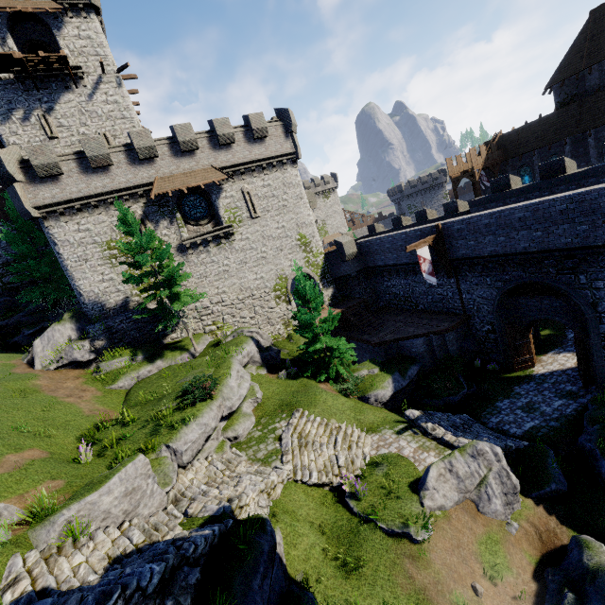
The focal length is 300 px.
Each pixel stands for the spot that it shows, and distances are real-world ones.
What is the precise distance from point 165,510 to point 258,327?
16.8m

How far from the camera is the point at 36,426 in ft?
41.9

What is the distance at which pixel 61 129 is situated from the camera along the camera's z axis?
24.2m

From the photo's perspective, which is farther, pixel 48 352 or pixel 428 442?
pixel 48 352

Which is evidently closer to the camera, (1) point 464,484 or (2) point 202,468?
(1) point 464,484

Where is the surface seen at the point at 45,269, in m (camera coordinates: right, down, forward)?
(-20.76, -2.64, 24.47)

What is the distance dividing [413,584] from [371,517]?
1.95m

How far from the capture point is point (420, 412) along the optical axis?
1619cm

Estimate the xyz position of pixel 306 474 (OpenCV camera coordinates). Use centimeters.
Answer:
(17, 688, 1212)

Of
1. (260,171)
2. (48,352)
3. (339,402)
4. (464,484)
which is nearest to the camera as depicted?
(464,484)

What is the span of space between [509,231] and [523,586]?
15.9m

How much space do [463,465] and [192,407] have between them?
452 inches

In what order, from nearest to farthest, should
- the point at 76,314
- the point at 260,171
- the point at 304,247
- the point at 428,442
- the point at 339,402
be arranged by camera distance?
the point at 428,442 → the point at 339,402 → the point at 76,314 → the point at 260,171 → the point at 304,247

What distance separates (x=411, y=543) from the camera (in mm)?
9875

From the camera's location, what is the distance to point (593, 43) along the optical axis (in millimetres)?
31109

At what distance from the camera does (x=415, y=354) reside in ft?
72.0

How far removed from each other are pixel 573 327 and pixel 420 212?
14.4m

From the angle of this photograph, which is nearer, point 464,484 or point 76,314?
point 464,484

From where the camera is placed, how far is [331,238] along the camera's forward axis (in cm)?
6594

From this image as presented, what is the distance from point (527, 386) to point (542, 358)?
366cm

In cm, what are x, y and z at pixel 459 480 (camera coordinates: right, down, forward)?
(578, 654, 1110)

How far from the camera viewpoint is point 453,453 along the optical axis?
37.5 feet

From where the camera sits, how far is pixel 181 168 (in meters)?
22.8
